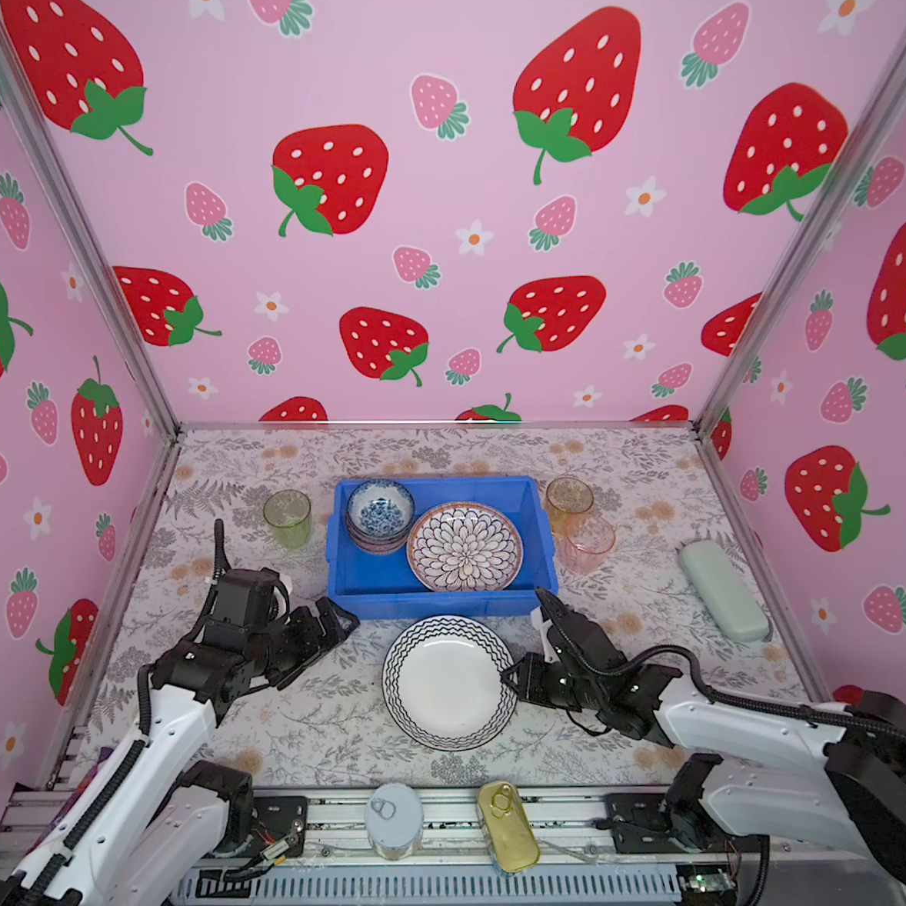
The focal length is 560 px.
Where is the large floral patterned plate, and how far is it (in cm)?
(456, 547), 102.7 cm
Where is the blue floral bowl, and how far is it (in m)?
(380, 508), 1.008 m
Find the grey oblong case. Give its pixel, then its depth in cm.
(707, 565), 98.2 cm
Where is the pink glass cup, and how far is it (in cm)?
(588, 542), 104.4 cm
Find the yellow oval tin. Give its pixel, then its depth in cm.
(517, 850), 69.6 cm
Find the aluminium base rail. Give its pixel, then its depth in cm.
(300, 851), 72.9 cm
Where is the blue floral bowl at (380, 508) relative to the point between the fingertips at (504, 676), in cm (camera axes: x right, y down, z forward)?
-20.0, -25.3, 13.6
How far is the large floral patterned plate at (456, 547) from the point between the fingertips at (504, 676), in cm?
24.6
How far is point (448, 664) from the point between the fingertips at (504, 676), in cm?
8.9
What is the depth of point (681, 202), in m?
0.92
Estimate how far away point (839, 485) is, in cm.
88.6
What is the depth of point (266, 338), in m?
1.11
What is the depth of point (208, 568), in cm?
102.3
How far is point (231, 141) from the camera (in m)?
0.83
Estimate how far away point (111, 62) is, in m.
0.76
